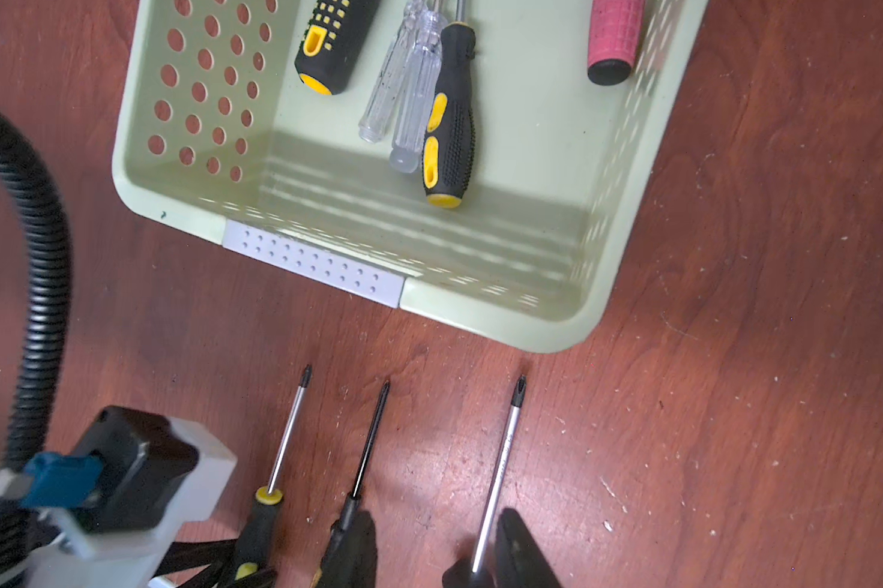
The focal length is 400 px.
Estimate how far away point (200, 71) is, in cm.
19.7
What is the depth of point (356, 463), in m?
0.240
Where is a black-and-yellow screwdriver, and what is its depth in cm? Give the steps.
Location: (348, 0)
Opposite edges: (314, 6), (369, 28)
Size in the image = √((369 − 314)² + (28 − 6)²) = 59 px
Physical size ≈ 3.0 cm
Depth = focal length × physical size ÷ size in the image = 400 × 3.0 ÷ 59 = 20.3 cm
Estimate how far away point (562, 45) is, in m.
0.202
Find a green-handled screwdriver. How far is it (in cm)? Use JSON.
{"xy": [468, 585], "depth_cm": 20.8}
